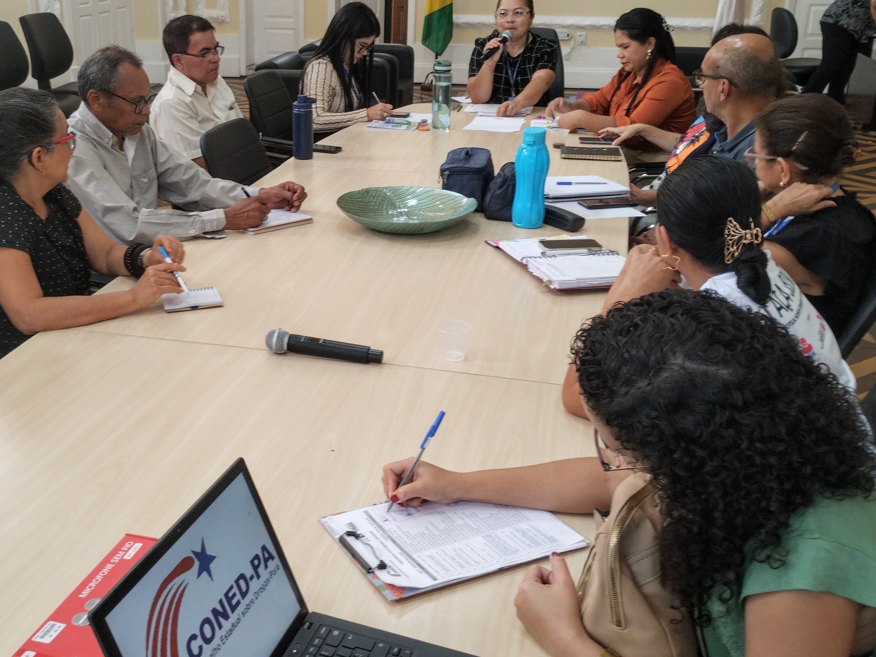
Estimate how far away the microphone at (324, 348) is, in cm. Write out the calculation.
Opposite edges: (265, 339), (382, 353)
Physical size across the line of sight ≈ 23.5 cm
Size in pixels = sqrt((382 - 265)^2 + (353 - 339)^2) = 118 px
Focal length ≈ 990 px
Depth = focal length * physical size / size in pixels = 990 * 23.5 / 118 = 197.2 cm
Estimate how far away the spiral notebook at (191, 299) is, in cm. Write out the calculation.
Opposite edges: (162, 303), (220, 296)
Physical size across the line of sight ≈ 13.1 cm
Size in pixels = sqrt((220 - 162)^2 + (303 - 296)^2) = 58 px
Depth = focal length * physical size / size in pixels = 990 * 13.1 / 58 = 223.6 cm
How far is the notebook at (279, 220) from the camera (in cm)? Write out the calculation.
Opposite edges: (246, 232), (312, 218)
Physical size across the line of sight ≈ 19.6 cm
Size in pixels = sqrt((312 - 246)^2 + (232 - 218)^2) = 67 px
Depth = focal length * physical size / size in pixels = 990 * 19.6 / 67 = 289.6 cm
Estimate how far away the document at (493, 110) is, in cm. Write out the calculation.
Opposite edges: (462, 108), (531, 111)
Physical size across the line of sight ≈ 32.4 cm
Size in pixels = sqrt((531 - 462)^2 + (111 - 108)^2) = 69 px
Depth = focal length * physical size / size in pixels = 990 * 32.4 / 69 = 464.9 cm
